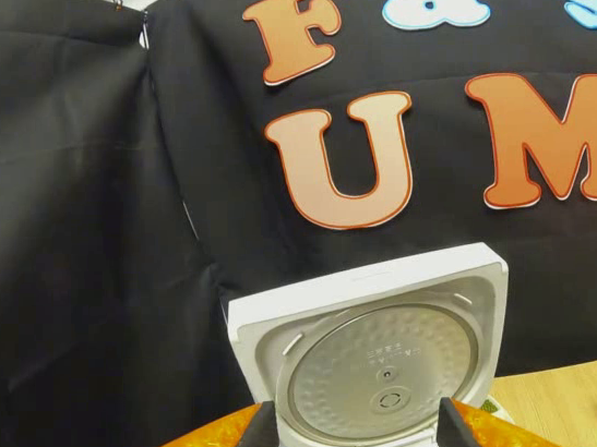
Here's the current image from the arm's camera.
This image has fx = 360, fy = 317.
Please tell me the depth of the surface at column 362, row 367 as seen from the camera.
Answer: Somewhere near 275 millimeters.
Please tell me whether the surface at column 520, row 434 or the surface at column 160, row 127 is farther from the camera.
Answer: The surface at column 160, row 127 is more distant.
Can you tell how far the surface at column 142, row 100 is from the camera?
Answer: Around 856 millimeters.
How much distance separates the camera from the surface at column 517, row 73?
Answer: About 517 millimeters.
